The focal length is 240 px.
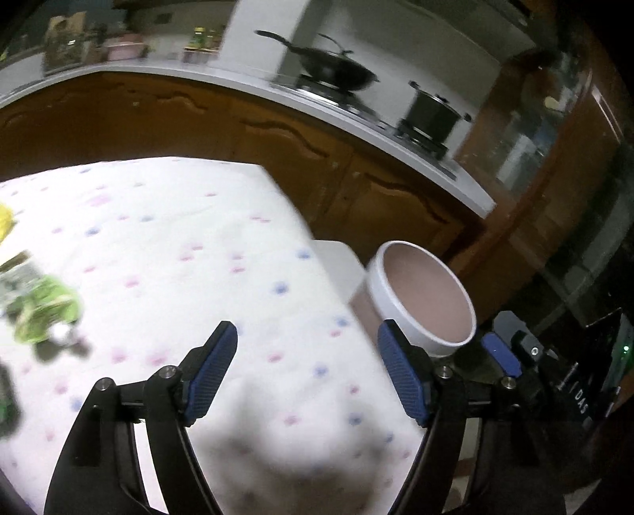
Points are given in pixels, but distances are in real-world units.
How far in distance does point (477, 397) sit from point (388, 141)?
0.725m

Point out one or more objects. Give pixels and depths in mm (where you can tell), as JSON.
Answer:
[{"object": "round white bin", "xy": [420, 297], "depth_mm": 441}, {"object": "blurred green wrapper", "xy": [44, 309]}, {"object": "pot", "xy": [432, 113], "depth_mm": 707}, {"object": "flowered tablecloth", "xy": [178, 254], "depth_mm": 241}, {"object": "yellow scrap", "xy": [5, 220]}, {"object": "wok", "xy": [333, 73], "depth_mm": 719}]

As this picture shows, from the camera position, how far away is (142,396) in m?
0.063

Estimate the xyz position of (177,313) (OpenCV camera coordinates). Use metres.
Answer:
(-0.116, 0.048, 0.196)

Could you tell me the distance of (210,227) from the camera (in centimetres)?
28.2

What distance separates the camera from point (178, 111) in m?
0.719

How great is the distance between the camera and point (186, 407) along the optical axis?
6.2 centimetres

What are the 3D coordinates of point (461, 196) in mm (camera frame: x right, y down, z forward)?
(480, -198, 625)

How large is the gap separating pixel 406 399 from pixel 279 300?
0.186 meters

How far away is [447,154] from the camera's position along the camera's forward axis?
1.023 meters

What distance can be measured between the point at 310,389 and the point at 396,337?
0.425 feet

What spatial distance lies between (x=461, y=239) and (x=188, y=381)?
3.031ft

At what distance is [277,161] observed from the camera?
2.495ft

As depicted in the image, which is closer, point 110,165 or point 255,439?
point 255,439

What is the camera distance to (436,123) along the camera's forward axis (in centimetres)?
72.9

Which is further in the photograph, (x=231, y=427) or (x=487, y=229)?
(x=487, y=229)

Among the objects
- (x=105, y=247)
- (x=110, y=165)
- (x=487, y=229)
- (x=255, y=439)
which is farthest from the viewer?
(x=487, y=229)

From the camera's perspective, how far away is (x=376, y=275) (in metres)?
0.316
